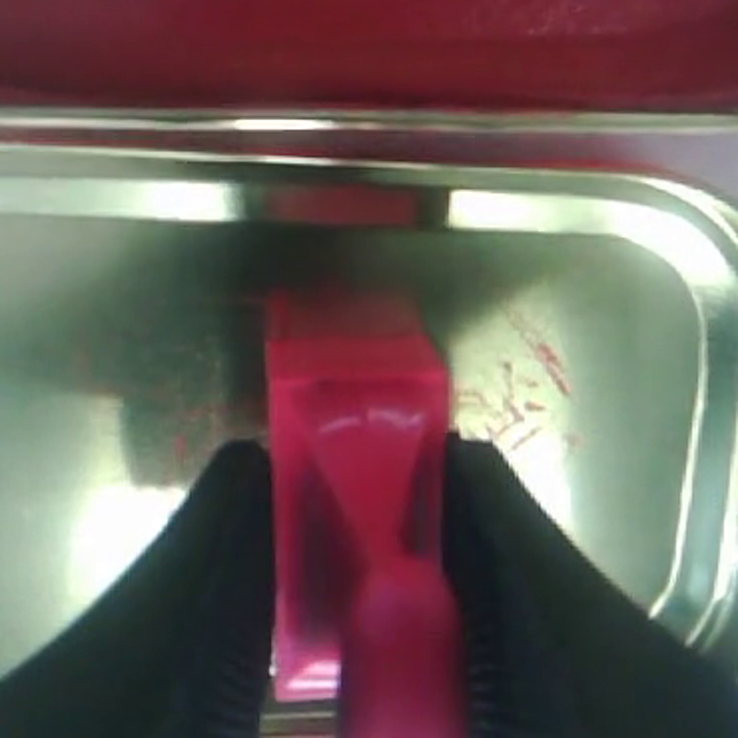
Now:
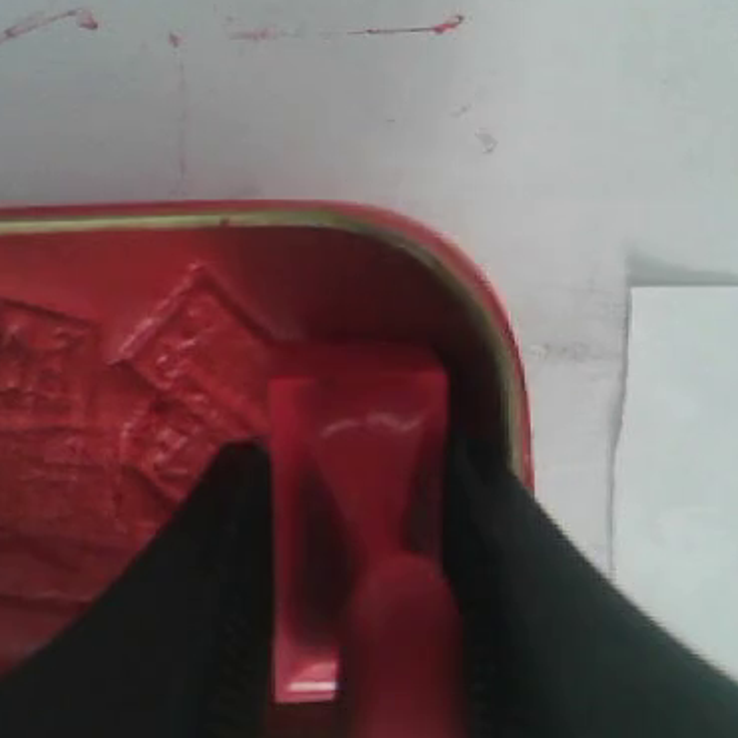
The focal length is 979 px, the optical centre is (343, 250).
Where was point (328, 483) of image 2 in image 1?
moved
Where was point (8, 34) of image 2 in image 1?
out of view
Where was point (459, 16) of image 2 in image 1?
out of view
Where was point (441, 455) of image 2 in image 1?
on the gripper
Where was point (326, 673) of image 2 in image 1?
moved
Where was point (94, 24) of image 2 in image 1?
out of view
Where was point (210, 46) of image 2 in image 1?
out of view
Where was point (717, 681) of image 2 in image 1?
on the gripper
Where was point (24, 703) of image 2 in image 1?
on the gripper
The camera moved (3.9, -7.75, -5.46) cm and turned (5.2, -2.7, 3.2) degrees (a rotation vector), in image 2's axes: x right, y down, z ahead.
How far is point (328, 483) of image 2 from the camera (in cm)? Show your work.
In image 1: it moved, so can't triangulate
Depth ≈ 10.9 cm
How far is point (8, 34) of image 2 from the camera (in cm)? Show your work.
In image 1: out of view, so can't triangulate
Depth ≈ 17.1 cm
